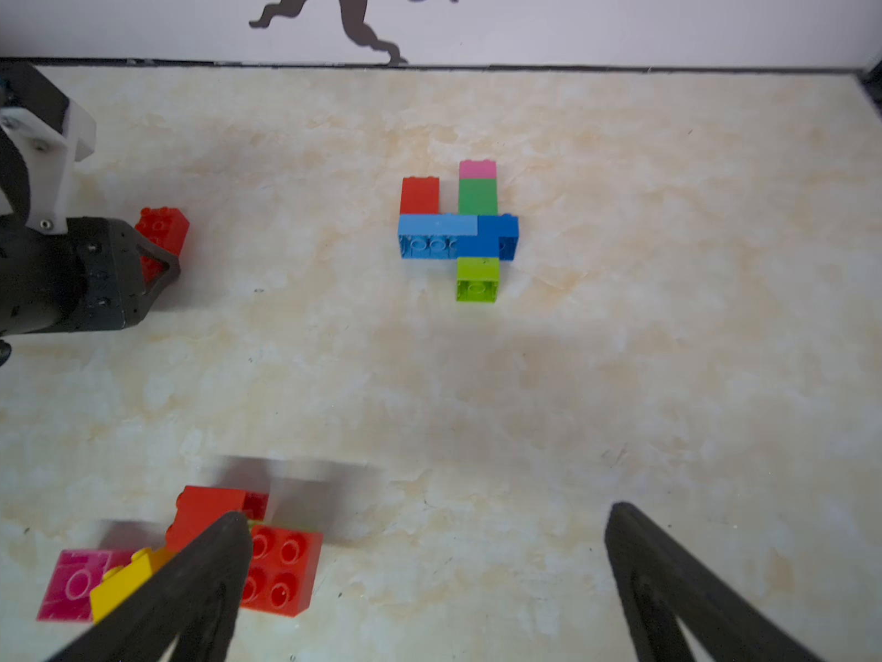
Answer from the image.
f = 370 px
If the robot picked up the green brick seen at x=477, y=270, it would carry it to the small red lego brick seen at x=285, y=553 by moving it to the left in the frame.
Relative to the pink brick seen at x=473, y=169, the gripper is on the left.
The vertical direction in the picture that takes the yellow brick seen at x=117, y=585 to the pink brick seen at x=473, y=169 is up.
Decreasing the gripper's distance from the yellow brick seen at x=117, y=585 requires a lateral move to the left.
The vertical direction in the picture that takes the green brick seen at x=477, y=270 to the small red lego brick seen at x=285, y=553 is down.
